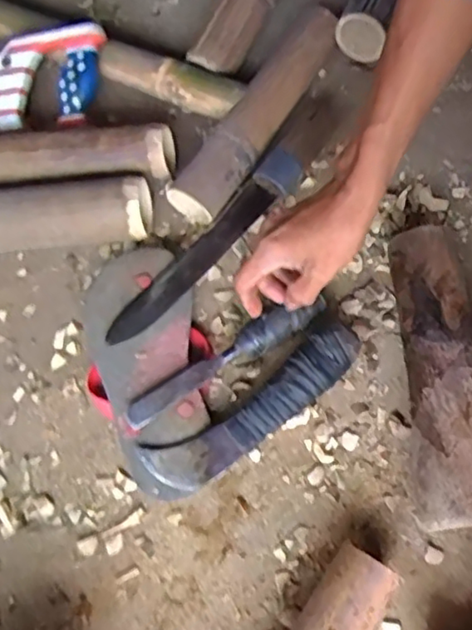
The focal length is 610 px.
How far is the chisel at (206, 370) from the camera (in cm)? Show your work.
Edges: (127, 418), (323, 296)
Physical size: about 20.5 cm
Size in the image = sqrt((323 - 127)^2 + (418 - 296)^2) = 231 px
Distance = focal length * physical size / size in the image = 610 * 20.5 / 231 = 54.1 cm
